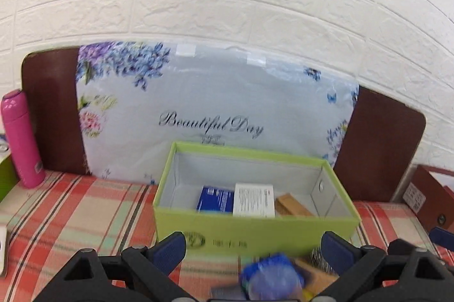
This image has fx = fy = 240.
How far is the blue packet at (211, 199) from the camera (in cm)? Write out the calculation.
Physical size ≈ 5.8 cm
Edge pixels: (199, 198), (233, 201)
Apparent size = √((233 - 199)² + (201 - 198)²) = 34 px
Distance = focal length × physical size / apparent size = 240 × 5.8 / 34 = 40.9 cm
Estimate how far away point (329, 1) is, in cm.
30.1
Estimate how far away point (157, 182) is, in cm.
43.7
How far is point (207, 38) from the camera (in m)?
0.324
